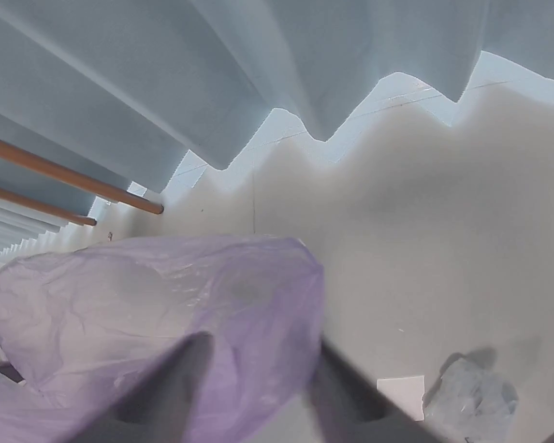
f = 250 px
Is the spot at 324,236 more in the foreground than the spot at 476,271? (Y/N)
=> N
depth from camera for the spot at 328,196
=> Depth: 41.4 cm.
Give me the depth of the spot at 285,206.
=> Maybe 44.3 cm.
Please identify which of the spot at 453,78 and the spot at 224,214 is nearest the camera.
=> That's the spot at 453,78.
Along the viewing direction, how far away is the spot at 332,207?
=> Roughly 40.5 cm from the viewpoint.
